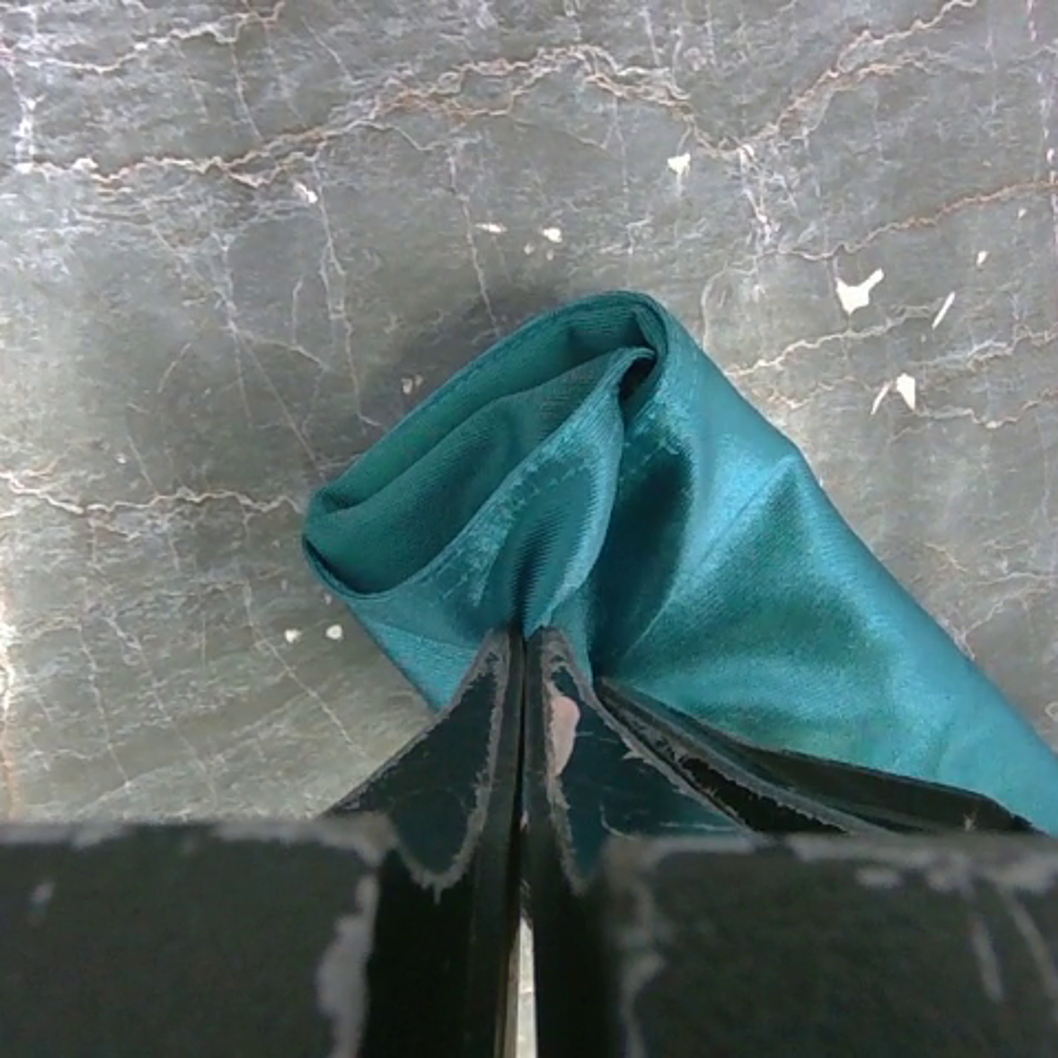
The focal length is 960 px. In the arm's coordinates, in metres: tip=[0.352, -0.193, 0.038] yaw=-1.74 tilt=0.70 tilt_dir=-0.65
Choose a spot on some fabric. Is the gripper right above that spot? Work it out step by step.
Fabric: pixel (583, 497)
Where the gripper would land: (471, 596)
Gap right in the picture ~ 0.011 m
Gap up in the picture ~ 0.023 m
Picture right, in the arm's axes = (cos(yaw), sin(yaw)) = (cos(-1.74), sin(-1.74)) = (-0.168, -0.986)
Picture up, in the arm's axes = (-sin(yaw), cos(yaw)) = (0.986, -0.168)
Move = gap right * picture right + gap up * picture up = 0.011 * (-0.168, -0.986) + 0.023 * (0.986, -0.168) = (0.021, -0.015) m
Target = tip + move = (0.352, -0.193) + (0.021, -0.015) = (0.373, -0.208) m
Length of the move = sqrt(0.021**2 + (-0.015)**2) = 0.026 m
Lined up (within 0.02 m)? 0.026 >= 0.02, so no
